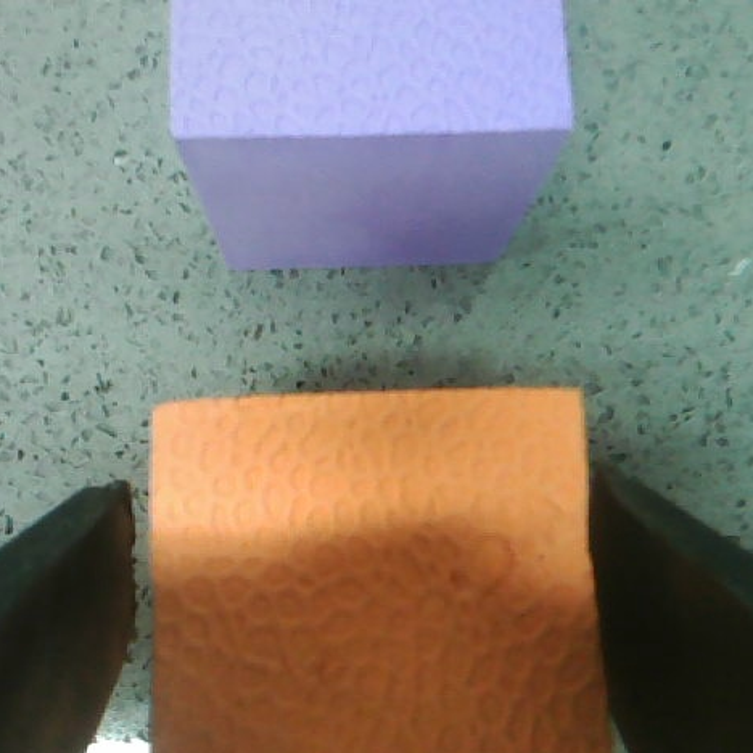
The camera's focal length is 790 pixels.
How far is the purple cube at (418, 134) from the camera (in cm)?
11.8
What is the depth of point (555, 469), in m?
0.106
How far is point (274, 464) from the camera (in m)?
0.107
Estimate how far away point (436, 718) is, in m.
0.099
